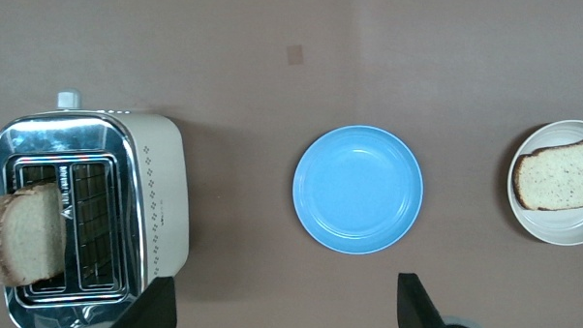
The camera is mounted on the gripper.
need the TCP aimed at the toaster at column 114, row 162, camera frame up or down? up
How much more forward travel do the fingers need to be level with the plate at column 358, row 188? 41.8 cm
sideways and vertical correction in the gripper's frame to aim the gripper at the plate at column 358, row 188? 8.1 cm right, 4.7 cm down
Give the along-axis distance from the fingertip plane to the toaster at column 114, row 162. 23.7 cm
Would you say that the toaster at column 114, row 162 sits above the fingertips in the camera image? yes
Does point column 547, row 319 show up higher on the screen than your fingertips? no
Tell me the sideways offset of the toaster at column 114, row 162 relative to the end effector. 20.2 cm left
